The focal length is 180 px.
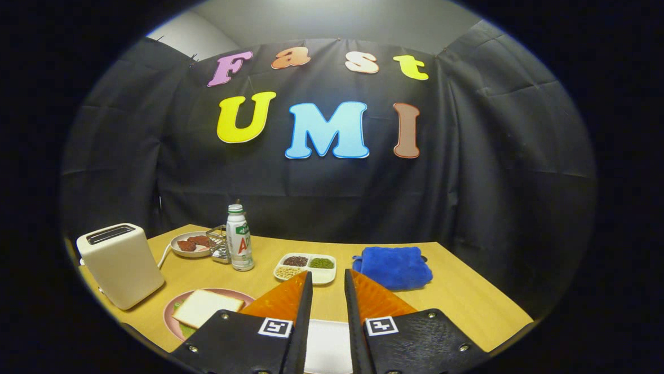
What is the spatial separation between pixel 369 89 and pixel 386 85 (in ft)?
0.354

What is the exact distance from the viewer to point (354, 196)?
0.776 metres

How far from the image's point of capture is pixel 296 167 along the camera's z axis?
77.6 centimetres

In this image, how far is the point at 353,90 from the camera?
2.609ft

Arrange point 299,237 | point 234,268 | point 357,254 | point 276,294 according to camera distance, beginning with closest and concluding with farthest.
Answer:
1. point 276,294
2. point 234,268
3. point 357,254
4. point 299,237

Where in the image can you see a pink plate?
(168, 319)

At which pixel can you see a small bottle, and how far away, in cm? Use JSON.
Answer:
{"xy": [239, 245], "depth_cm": 40.1}

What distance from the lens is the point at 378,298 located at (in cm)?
9.0

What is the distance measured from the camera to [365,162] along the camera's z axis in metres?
0.778

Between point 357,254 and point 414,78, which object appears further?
point 414,78

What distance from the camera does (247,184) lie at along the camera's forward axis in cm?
77.1

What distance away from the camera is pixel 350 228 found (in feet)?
2.546

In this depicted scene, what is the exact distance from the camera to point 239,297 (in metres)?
0.272

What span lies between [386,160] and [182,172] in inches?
41.14

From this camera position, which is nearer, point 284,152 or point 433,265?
point 433,265

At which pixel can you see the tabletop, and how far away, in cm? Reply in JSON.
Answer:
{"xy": [460, 304], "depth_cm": 24.7}

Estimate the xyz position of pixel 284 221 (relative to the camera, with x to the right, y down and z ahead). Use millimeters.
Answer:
(-204, 171, 767)

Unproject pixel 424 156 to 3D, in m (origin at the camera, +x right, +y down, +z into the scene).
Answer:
(0.437, -0.171, 0.788)

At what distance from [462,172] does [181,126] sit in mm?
1572

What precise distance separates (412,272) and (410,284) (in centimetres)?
3.4

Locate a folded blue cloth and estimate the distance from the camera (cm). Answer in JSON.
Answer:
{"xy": [393, 266], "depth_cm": 37.4}
